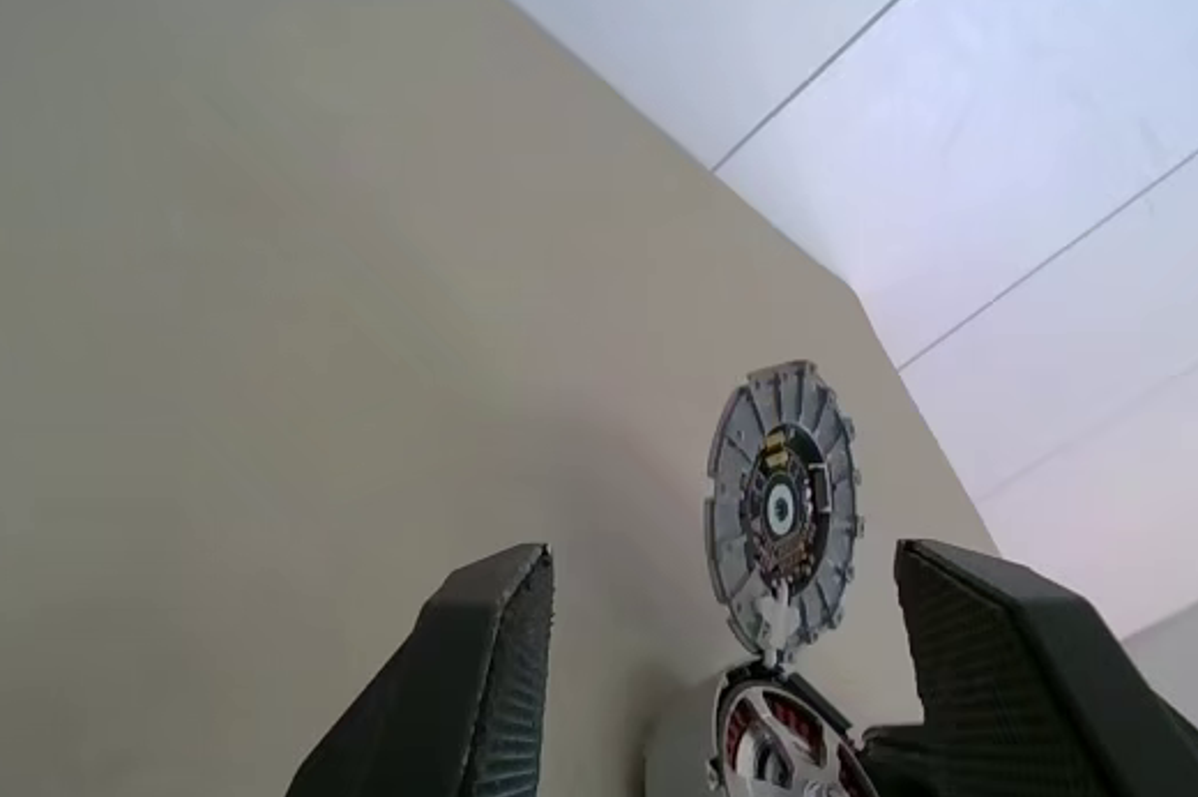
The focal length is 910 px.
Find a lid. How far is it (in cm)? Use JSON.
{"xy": [786, 521], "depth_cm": 27.1}
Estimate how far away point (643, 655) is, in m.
0.275
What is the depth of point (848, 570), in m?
0.289
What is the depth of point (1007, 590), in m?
0.079
